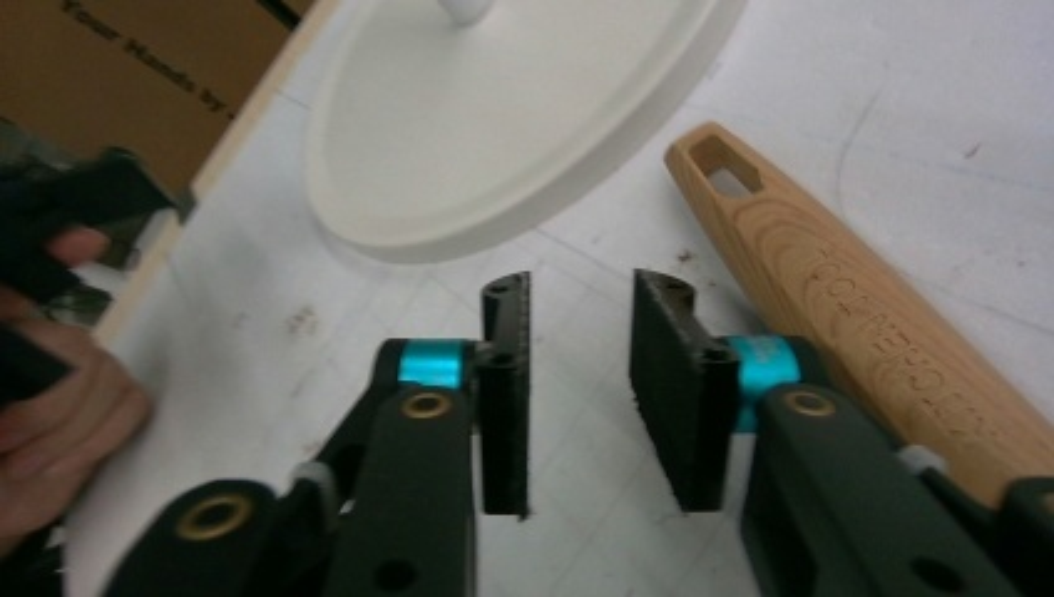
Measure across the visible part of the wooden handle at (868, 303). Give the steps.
Real size: about 1.6 cm
Edge pixels: (823, 353), (895, 274)
Size in pixels = sqrt((895 - 823)^2 + (353 - 274)^2) = 107 px
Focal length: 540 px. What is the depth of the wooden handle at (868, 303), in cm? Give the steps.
Depth = focal length * real size / size in pixels = 540 * 1.6 / 107 = 8.1 cm
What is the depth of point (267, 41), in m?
1.573
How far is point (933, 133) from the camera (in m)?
0.110
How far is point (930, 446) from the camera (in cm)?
6.8
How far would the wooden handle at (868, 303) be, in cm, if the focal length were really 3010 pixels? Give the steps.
Depth = focal length * real size / size in pixels = 3010 * 1.6 / 107 = 45.0 cm
